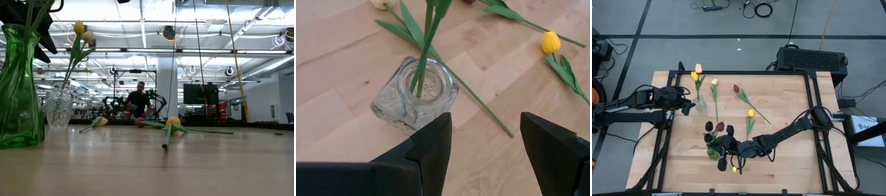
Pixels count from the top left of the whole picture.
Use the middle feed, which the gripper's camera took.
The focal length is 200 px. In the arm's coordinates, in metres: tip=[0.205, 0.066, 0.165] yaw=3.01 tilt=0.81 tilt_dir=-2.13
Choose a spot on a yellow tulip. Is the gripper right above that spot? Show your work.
Yellow tulip: at (549, 41)
Spot straight below the gripper: (423, 147)
Gap right in the image ≈ 0.227 m
Gap up in the image ≈ 0.205 m
Image right, in the arm's axes = (cos(yaw), sin(yaw)) = (cos(3.01), sin(3.01)) = (-0.991, 0.131)
Image up, in the arm's axes = (-sin(yaw), cos(yaw)) = (-0.131, -0.991)
Move = gap right × image right + gap up × image up = 0.227 × (-0.991, 0.131) + 0.205 × (-0.131, -0.991) = (-0.252, -0.173) m
Goal = tip + move = (0.205, 0.066) + (-0.252, -0.173) = (-0.047, -0.107) m
Length of the move = √((-0.252)² + (-0.173)²) = 0.306 m
Lined up (within 0.02 m)? 0.306 ≥ 0.02, so no
